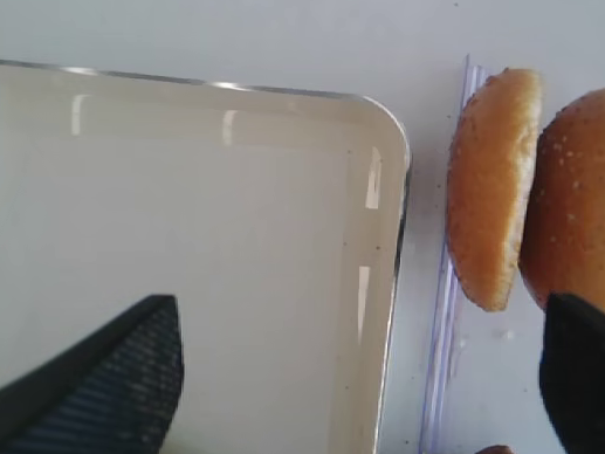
Query: Is the bun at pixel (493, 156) closer to the image's left edge than to its right edge?
Result: No
Query: To come at the bun from its side facing the gripper, should you approach it from its left or right, in the camera's view?
Result: Left
